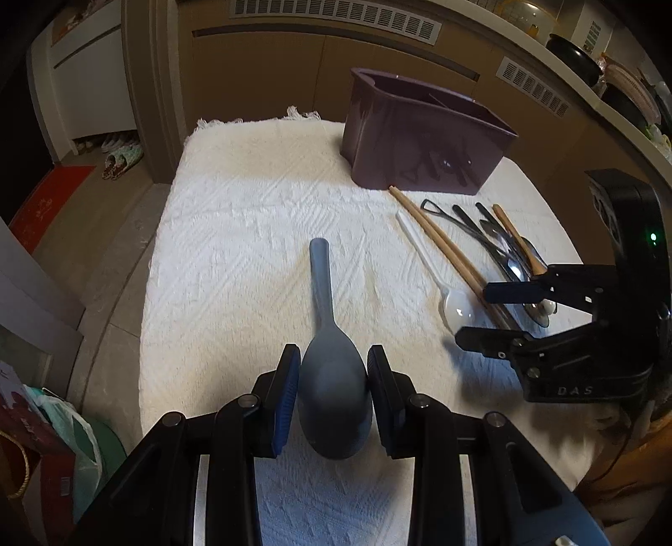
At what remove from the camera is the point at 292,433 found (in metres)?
0.13

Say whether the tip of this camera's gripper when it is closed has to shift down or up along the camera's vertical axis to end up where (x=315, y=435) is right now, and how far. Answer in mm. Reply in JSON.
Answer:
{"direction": "down", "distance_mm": 37}

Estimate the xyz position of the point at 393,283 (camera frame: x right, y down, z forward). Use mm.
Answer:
(46, -2, 196)

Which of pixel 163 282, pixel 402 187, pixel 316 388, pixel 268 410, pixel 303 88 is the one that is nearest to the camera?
pixel 268 410

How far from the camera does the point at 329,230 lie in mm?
211

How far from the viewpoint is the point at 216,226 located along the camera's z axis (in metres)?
0.20

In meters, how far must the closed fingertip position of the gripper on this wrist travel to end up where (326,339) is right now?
0.008

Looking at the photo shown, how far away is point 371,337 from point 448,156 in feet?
0.64

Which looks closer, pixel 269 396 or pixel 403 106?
pixel 269 396

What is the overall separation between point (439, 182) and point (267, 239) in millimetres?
195

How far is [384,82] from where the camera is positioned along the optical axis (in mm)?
203

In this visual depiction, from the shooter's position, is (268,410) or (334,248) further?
(334,248)

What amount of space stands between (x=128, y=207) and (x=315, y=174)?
3.362 feet

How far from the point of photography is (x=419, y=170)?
0.771 feet

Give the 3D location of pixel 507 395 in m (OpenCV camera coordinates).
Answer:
(0.143, 0.091, 0.164)

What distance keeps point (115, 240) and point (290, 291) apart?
3.204ft

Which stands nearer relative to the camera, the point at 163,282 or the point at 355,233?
the point at 163,282

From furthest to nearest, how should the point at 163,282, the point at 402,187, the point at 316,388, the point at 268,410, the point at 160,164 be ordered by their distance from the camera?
the point at 160,164, the point at 402,187, the point at 163,282, the point at 316,388, the point at 268,410

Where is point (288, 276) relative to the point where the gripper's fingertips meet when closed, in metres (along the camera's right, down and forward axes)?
(-0.033, -0.042, 0.054)

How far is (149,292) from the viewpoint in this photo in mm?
158

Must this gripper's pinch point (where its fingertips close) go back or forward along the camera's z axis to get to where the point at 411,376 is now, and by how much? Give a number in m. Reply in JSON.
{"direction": "forward", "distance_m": 0.033}

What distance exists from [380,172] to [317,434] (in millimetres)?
224

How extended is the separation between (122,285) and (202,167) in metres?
0.71

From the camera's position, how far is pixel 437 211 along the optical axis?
25.1 centimetres

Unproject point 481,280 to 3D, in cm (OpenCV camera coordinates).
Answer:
(13.7, -0.5, 21.4)

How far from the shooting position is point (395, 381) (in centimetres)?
8.9

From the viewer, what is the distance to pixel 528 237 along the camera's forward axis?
0.28m
